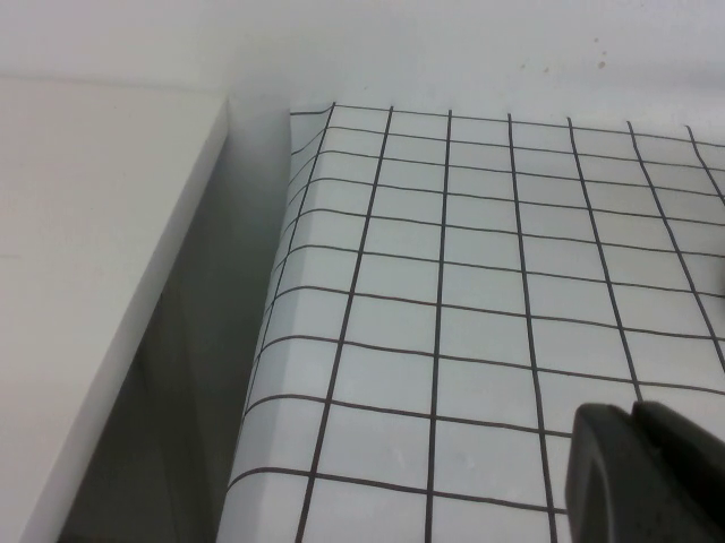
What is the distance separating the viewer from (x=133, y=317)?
1.198 ft

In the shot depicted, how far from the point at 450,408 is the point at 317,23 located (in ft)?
1.12

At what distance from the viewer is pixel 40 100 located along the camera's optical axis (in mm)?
535

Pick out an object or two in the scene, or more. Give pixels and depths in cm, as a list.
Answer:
- white block (91, 261): 38.5 cm

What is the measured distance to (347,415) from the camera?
304mm

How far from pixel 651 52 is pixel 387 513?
0.42 m

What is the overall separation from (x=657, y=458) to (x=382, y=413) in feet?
0.72

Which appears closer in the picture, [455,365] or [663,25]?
[455,365]

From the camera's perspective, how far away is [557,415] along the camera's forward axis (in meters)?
0.31

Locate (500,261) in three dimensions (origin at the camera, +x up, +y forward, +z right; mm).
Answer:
(11, 400, 83)

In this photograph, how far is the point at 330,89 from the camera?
55.2 centimetres

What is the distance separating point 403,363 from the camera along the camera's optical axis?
13.02 inches

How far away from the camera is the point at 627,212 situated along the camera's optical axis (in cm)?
45.0

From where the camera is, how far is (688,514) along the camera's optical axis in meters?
0.08

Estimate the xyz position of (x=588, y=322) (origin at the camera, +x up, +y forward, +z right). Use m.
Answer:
(-0.022, 0.362, 0.121)

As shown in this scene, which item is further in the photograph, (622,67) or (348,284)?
(622,67)

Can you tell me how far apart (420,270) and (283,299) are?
8.0cm

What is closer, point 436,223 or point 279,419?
point 279,419
